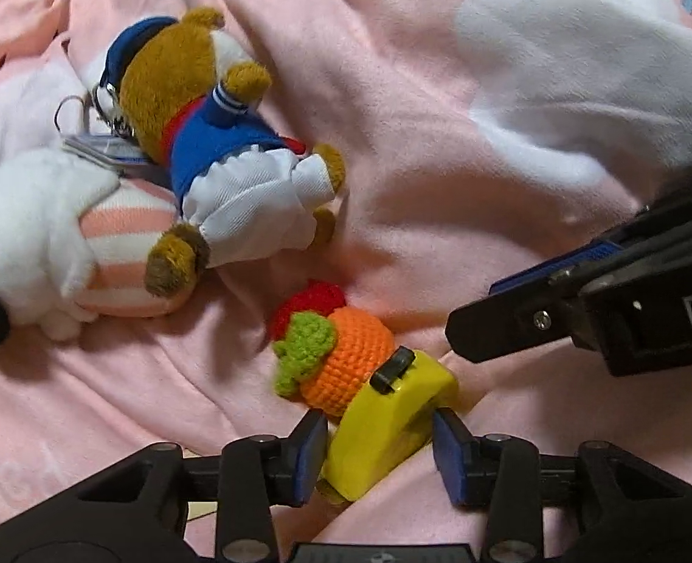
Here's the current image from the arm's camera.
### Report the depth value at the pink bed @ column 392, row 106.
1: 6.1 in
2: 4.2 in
1

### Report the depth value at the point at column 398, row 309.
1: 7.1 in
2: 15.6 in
1

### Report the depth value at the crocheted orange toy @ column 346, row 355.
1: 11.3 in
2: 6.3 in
2

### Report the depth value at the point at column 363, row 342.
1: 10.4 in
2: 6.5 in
2

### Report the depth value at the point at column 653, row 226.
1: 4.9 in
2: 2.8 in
1

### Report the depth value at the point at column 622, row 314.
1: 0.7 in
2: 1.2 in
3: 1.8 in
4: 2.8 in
4

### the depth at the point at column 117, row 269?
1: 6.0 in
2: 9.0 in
1

